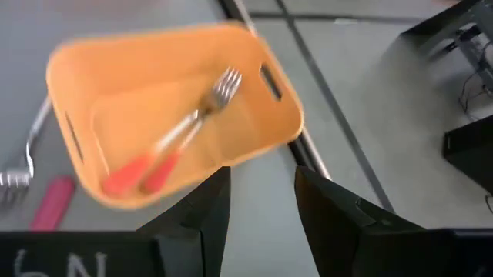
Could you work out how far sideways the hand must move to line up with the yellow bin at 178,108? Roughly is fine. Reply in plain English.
Around 9 cm to the left.
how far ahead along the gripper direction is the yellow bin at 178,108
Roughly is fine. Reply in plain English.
Around 19 cm to go.
